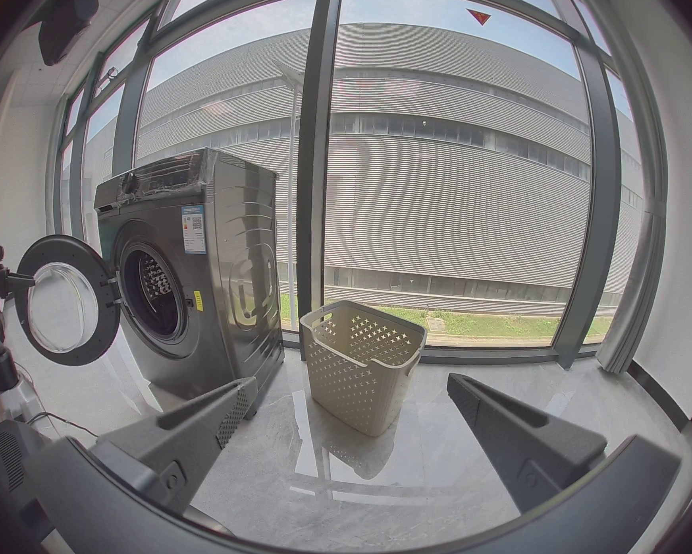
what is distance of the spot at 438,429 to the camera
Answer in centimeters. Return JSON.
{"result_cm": 61.6}
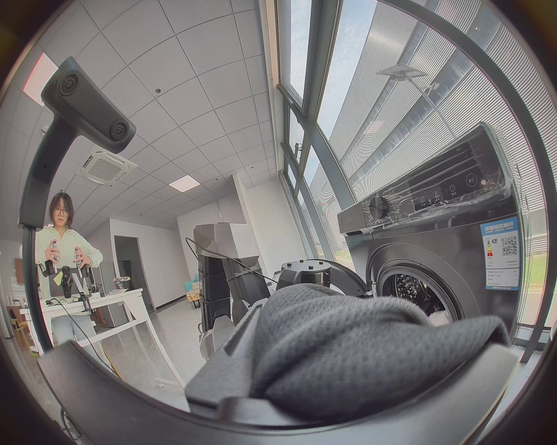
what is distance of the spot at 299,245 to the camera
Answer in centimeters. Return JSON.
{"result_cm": 464.4}
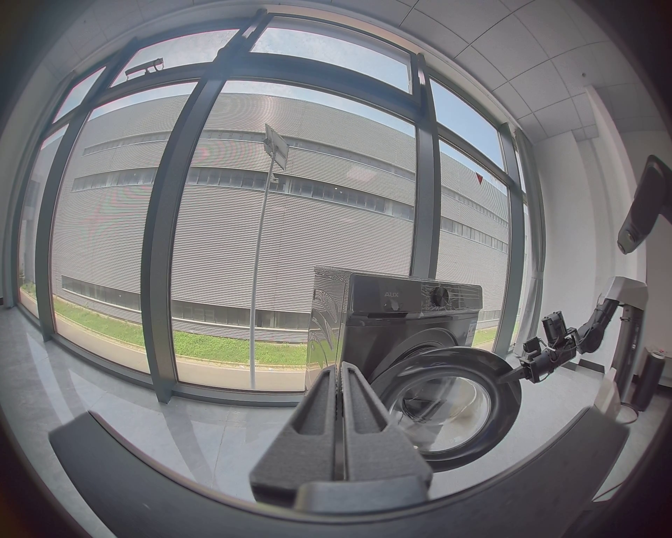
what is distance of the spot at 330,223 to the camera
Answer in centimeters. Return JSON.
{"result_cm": 100.2}
